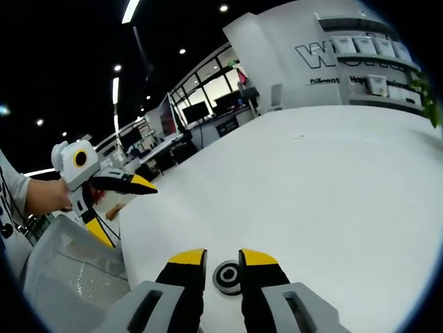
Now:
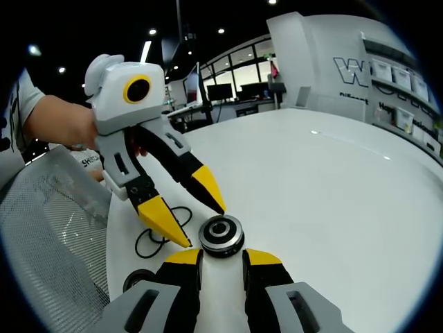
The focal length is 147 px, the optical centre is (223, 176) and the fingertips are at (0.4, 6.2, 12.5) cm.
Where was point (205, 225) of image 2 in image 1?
[217, 271]
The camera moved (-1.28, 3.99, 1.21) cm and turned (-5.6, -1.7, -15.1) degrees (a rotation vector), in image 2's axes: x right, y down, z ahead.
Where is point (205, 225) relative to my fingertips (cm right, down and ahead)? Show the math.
Same point in image 1: (217, 271)
Lens distortion: too large to triangulate
Depth by eye: about 13.7 cm
Right of the camera = (x - centre x) * depth / focal length = (205 - 223) * 13.7 / 147 = -1.7 cm
Down from the camera = (y - centre y) * depth / focal length = (225 - 176) * 13.7 / 147 = 4.6 cm
Offset = (right, down, depth) - fingertips = (-1.7, 4.6, 13.7) - (0.4, 6.2, 12.5) = (-2.1, -1.6, 1.2) cm
Would closing now pinch that exact spot? maybe
